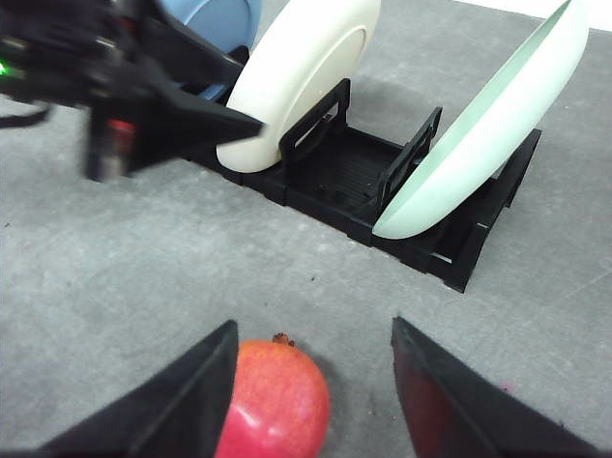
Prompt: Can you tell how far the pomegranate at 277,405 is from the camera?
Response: ~22.9 cm.

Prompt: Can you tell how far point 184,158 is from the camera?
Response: ~45.9 cm.

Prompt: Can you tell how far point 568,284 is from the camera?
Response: ~33.8 cm.

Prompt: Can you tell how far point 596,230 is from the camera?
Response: ~36.9 cm.

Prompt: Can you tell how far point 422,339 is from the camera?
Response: ~11.0 cm.

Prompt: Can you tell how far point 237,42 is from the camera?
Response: ~44.8 cm.

